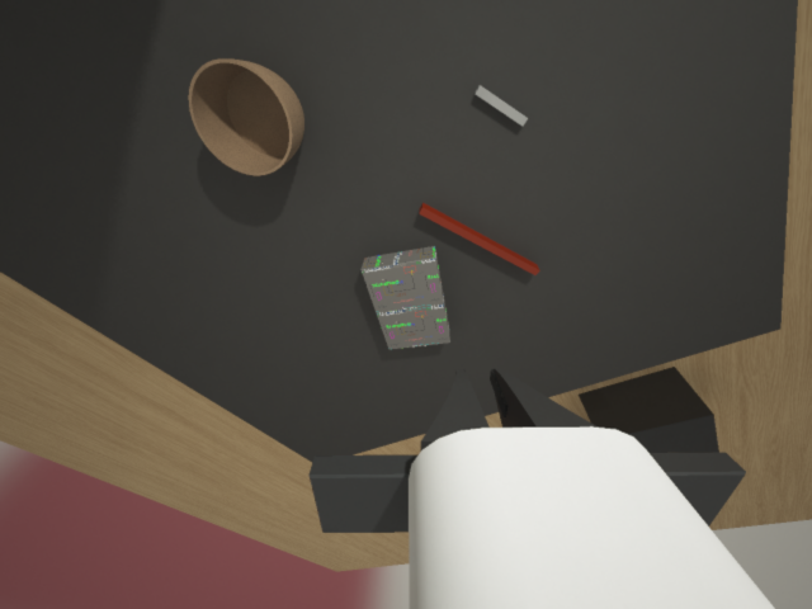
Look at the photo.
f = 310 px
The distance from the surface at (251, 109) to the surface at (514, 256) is 35.8 cm.
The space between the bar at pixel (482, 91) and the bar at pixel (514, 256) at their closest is 12.5 cm.
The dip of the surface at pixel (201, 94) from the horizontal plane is 88 degrees.
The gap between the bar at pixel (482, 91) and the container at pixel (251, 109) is 18.2 cm.
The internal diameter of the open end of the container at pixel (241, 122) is 9.2 cm.
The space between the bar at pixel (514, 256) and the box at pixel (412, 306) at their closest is 3.6 cm.
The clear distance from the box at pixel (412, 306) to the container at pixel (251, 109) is 15.3 cm.
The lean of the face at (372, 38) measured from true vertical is 90 degrees.
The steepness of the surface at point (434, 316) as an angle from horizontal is 0 degrees.
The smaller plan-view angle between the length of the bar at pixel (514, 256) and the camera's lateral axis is 27 degrees.
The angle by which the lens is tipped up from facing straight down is 38 degrees.
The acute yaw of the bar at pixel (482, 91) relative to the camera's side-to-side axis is 28 degrees.
